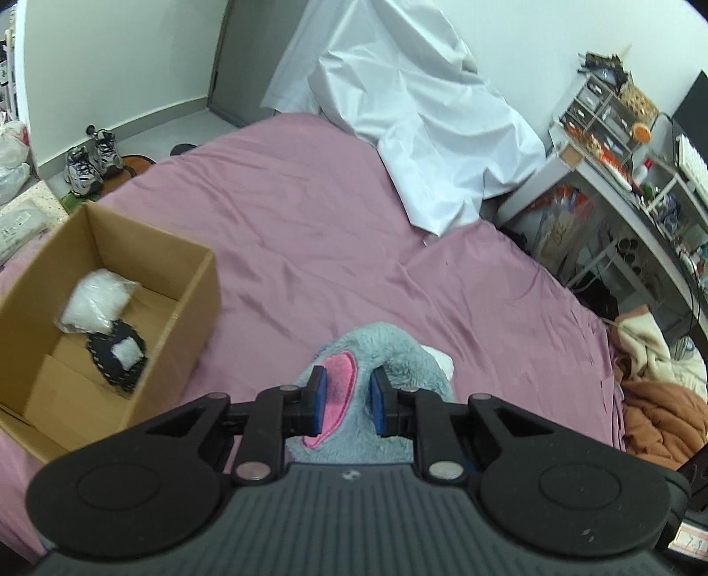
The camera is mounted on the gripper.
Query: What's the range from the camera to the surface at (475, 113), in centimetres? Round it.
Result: 61 cm, roughly.
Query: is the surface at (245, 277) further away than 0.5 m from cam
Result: no
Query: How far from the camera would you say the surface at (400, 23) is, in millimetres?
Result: Its depth is about 567 mm.
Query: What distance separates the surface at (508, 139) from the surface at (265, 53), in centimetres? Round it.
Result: Estimated: 107 cm.
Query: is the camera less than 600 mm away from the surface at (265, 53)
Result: no
